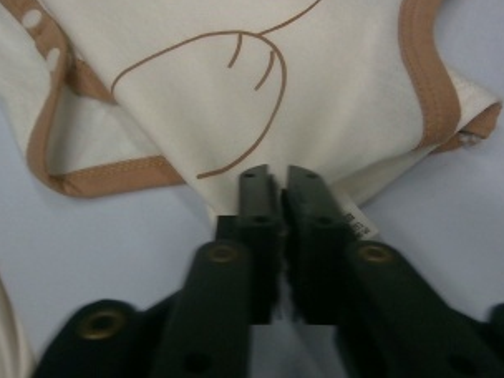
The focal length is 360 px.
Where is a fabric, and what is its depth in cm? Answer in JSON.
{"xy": [277, 73], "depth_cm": 12.6}
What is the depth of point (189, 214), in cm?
11.3
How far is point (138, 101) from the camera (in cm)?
12.3
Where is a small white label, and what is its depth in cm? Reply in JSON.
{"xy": [367, 229], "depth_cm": 8.9}
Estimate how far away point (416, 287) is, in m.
0.062
